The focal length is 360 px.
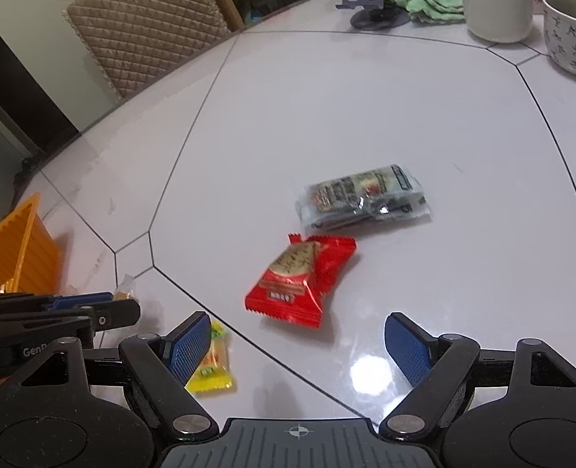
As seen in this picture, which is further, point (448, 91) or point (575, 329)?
point (448, 91)

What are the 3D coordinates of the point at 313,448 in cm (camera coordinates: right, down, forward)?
(0.4, 3.5, 5.2)

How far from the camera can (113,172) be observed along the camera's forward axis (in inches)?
17.07

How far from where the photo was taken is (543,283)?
184 mm

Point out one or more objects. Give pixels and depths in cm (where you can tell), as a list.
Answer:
- grey snack packet (362,198): 23.5 cm
- yellow candy (214,364)
- red snack packet (301,278): 21.1 cm

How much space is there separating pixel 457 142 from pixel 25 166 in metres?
3.27

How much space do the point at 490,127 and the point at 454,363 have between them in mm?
254

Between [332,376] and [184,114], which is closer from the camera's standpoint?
[332,376]

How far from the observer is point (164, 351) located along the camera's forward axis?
0.313 feet

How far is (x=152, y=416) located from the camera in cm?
6.3

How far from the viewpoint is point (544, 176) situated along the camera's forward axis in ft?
0.72

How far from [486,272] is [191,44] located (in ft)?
3.68

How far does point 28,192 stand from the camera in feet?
1.78

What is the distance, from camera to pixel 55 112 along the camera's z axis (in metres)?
2.51

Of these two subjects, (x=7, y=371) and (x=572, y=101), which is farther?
(x=572, y=101)

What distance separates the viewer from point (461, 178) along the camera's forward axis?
247mm

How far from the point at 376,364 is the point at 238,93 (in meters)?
0.35

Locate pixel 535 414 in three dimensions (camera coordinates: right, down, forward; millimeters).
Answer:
(47, 35, 51)
